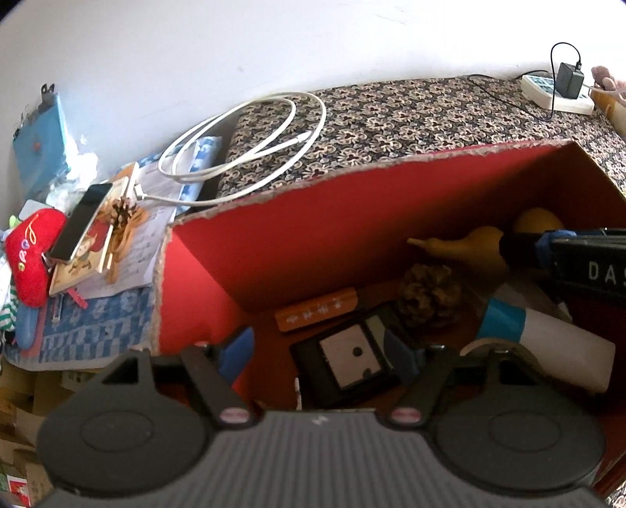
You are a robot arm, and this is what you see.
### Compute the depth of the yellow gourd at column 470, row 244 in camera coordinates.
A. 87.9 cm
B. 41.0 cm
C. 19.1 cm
C

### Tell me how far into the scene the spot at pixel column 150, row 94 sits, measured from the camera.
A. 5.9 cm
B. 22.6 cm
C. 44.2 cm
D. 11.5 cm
C

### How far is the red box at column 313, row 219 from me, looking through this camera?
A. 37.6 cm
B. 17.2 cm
B

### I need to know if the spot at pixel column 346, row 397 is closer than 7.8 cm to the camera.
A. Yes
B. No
B

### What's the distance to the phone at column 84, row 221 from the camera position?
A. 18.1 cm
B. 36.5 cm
B

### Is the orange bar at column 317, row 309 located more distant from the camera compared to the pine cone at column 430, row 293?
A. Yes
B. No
A

